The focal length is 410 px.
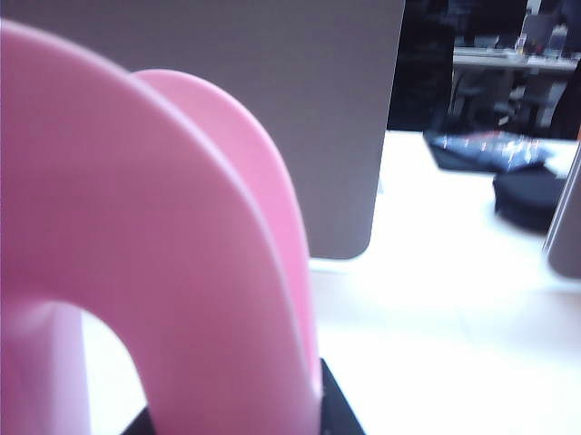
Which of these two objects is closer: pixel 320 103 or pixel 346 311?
pixel 320 103

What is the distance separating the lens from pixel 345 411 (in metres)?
0.08

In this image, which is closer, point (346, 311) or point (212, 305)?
point (212, 305)

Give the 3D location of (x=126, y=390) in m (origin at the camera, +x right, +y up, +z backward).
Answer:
(-0.143, -0.147, -0.350)

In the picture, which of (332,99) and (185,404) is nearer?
(185,404)

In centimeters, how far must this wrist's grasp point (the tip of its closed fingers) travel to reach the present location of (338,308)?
36.8

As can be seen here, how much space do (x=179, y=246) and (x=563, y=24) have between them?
367.1 centimetres

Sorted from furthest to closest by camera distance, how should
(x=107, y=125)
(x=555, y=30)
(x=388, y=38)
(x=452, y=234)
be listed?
(x=555, y=30) → (x=452, y=234) → (x=388, y=38) → (x=107, y=125)

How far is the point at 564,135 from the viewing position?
2165 millimetres

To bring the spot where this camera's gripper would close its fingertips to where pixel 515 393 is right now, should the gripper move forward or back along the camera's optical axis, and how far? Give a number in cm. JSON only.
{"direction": "forward", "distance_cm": 26.0}

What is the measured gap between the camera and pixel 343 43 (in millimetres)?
381

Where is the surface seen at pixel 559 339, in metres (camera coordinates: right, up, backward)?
(0.267, -0.125, -0.418)

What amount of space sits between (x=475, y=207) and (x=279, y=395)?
705 mm

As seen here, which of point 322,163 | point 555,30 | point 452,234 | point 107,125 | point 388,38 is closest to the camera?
point 107,125

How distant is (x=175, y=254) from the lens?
0.218ft

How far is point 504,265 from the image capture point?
0.54 meters

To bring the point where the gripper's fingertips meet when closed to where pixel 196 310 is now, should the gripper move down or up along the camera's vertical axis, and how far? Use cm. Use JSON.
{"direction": "up", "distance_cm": 2.2}

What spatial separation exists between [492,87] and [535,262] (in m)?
2.92

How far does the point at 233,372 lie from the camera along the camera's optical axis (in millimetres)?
69

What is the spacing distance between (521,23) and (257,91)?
328.3cm

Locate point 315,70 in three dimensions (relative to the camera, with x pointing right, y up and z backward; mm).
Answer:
(19, 139, -394)

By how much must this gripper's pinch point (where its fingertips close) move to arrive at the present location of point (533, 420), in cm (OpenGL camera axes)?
(20.0, -12.7, -23.6)

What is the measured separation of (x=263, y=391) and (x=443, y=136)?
1.07 m

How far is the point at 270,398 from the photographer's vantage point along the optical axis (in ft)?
0.23

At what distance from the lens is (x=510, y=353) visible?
39.9 cm

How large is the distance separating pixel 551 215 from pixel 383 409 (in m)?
0.43

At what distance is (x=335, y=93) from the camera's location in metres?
0.40
